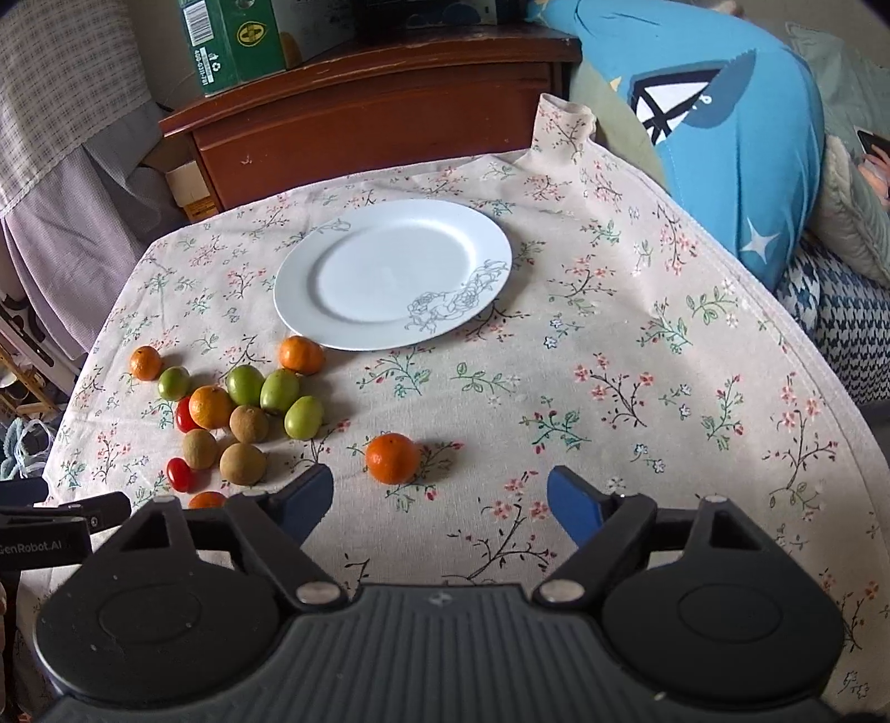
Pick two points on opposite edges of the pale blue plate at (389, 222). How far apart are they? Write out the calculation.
Real span ≈ 20.4 cm
Edge pixels: (274, 301), (511, 248)
Span in pixels = sqrt((511 - 274)^2 + (301 - 248)^2) = 243 px
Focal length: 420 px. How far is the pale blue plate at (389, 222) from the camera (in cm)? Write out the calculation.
Depth = focal length * real span / span in pixels = 420 * 20.4 / 243 = 35.3 cm
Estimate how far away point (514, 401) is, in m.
0.26
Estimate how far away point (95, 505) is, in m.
0.16
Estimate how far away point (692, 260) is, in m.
0.23
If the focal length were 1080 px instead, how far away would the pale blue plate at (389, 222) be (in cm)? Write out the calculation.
Depth = focal length * real span / span in pixels = 1080 * 20.4 / 243 = 90.7 cm
